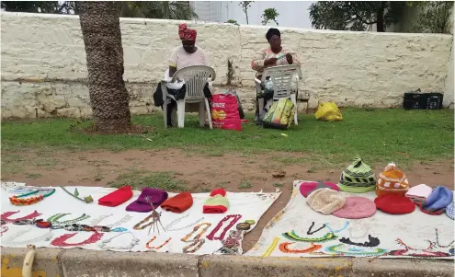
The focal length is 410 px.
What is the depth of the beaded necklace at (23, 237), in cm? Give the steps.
Edges: (0, 244), (51, 231)
Actual span ≈ 35.9 cm
Span in pixels = √((51 − 0)² + (244 − 231)²) = 53 px
Distance from the camera = focal length × actual span ÷ span in pixels = 410 × 35.9 ÷ 53 = 277.7 cm
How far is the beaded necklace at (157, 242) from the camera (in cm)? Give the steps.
Edges: (145, 247), (171, 237)
Actual span ≈ 18.3 cm
Span in pixels = √((171 − 145)² + (247 − 237)²) = 28 px
Distance from the camera = focal length × actual span ÷ span in pixels = 410 × 18.3 ÷ 28 = 268.0 cm
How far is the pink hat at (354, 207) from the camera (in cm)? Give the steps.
Edges: (333, 212), (376, 212)
Actual span ≈ 32.3 cm
Span in pixels = 376 − 333 = 43 px
Distance from the camera = focal length × actual span ÷ span in pixels = 410 × 32.3 ÷ 43 = 308.0 cm
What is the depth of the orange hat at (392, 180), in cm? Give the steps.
Edges: (376, 184), (409, 184)
Actual span ≈ 25.8 cm
Span in pixels = 409 − 376 = 33 px
Distance from the camera = focal length × actual span ÷ span in pixels = 410 × 25.8 ÷ 33 = 320.5 cm
